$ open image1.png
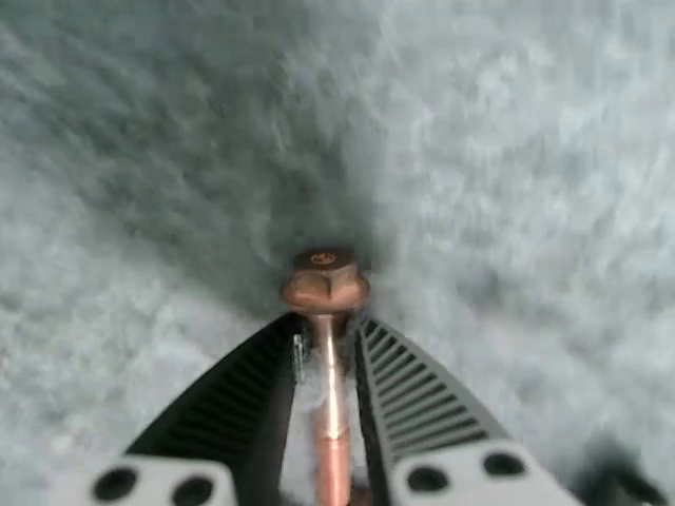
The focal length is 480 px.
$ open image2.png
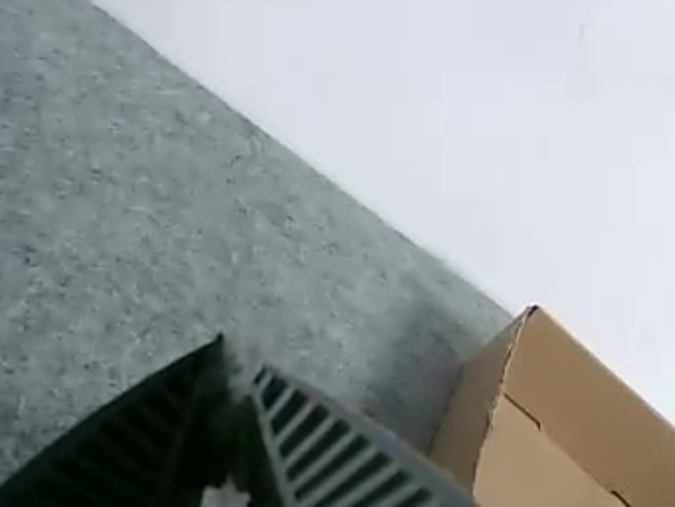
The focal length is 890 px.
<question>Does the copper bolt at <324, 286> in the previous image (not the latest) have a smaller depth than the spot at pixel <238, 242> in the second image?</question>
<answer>yes</answer>
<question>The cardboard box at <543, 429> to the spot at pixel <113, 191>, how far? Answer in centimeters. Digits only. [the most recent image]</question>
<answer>25.1</answer>
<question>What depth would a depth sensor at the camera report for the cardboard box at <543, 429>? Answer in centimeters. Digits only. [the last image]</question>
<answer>47.3</answer>
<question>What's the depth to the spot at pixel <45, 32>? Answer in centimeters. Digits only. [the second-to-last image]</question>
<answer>9.5</answer>
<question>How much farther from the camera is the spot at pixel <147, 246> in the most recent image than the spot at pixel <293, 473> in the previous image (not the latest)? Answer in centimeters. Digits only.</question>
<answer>23.9</answer>
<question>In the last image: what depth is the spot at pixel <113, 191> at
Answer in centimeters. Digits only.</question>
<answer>39.0</answer>
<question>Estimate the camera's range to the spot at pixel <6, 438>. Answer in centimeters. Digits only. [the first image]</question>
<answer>13.8</answer>
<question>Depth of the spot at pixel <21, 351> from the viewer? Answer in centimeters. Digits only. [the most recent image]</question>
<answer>30.4</answer>
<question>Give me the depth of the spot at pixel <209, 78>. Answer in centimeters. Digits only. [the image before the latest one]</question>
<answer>9.8</answer>
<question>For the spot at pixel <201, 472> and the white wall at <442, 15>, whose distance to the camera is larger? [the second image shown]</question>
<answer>white wall at <442, 15></answer>
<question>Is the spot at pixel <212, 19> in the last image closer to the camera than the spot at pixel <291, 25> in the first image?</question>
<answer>no</answer>
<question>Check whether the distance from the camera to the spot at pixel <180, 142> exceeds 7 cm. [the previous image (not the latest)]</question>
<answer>yes</answer>
